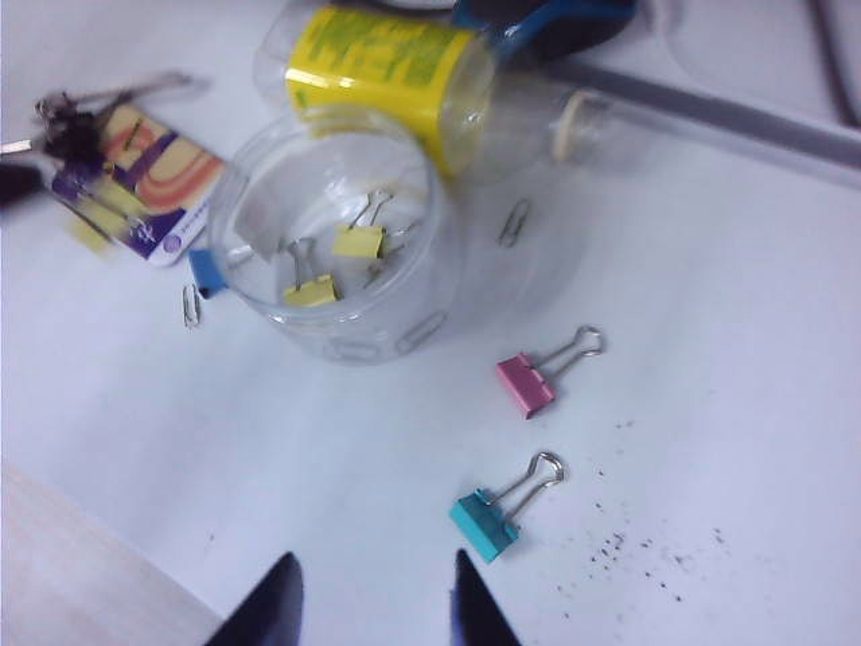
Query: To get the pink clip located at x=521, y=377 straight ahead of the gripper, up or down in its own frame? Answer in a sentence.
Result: Go down.
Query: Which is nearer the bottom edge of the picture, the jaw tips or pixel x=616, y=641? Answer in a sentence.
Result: Pixel x=616, y=641 is nearer the bottom of the picture than the jaw tips.
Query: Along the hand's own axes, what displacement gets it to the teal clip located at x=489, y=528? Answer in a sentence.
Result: You'd move 0.03 meters right, 0.12 meters down and 0.10 meters forward.
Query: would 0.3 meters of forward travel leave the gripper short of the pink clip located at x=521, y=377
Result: No.
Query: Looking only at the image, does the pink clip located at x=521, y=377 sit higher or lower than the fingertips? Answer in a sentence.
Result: In the image, the pink clip located at x=521, y=377 appears higher than the fingertips.
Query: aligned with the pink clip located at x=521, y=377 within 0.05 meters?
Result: No.
